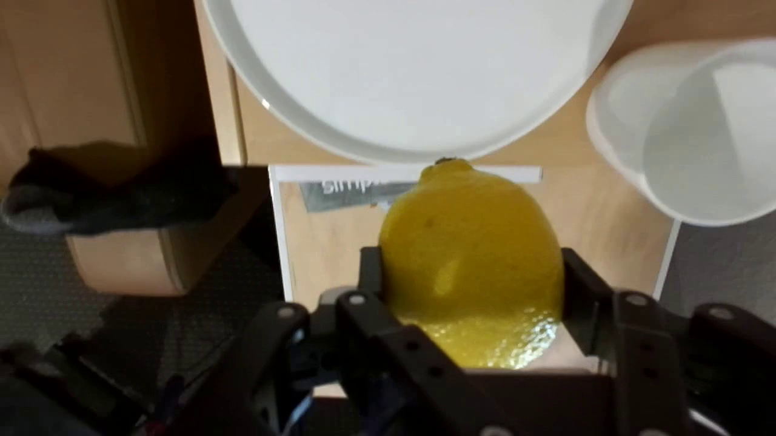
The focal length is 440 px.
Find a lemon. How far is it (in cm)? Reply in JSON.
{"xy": [467, 242], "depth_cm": 14.0}
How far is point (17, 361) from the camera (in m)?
1.40
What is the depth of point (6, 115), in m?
0.38
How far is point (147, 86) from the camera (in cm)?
37.3
